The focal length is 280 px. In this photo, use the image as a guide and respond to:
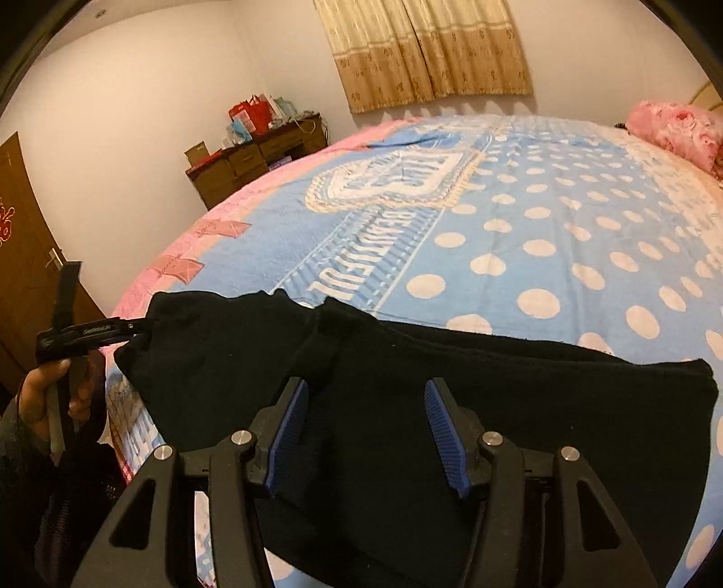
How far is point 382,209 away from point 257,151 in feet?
6.095

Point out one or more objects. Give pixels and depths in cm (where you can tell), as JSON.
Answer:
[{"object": "brown door", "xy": [23, 272]}, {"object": "curtain", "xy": [429, 50]}, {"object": "pants", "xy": [520, 407], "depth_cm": 10.7}, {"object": "pink pillow", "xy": [683, 131]}, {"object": "wooden desk", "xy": [258, 158], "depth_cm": 169.7}]

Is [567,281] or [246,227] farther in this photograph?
[246,227]

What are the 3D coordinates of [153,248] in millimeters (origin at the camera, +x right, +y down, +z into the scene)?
(-1609, -477, 1633)

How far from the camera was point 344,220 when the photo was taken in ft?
1.172

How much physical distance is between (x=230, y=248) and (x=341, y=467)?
0.402 metres

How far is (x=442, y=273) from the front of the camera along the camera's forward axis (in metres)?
0.223

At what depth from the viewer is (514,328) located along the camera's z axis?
0.521ft

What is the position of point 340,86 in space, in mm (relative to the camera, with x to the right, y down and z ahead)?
(-208, -1967, 1839)

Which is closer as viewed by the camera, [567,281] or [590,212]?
[567,281]

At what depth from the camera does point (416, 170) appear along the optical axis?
0.441m

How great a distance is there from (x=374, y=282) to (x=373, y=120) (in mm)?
2397

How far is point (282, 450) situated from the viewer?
7.6 centimetres

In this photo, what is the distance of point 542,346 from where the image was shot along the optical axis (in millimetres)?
124

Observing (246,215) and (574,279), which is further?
(246,215)

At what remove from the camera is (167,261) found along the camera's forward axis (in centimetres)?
45.9

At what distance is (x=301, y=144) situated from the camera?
6.671 feet

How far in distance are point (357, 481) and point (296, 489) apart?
0.102ft
